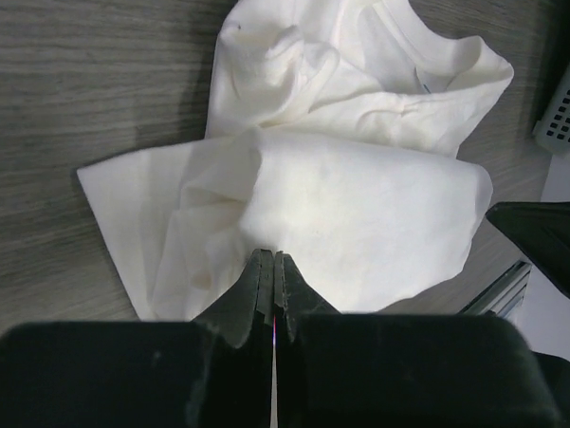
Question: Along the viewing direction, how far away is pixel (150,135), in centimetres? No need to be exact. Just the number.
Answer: 15

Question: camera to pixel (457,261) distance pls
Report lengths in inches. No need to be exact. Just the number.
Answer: 12

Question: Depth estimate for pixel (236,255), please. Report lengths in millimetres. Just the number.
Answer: 144

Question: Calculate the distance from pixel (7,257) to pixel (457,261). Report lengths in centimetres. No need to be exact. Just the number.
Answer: 29

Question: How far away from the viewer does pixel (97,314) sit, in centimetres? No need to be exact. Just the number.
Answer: 15

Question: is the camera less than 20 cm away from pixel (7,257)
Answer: yes

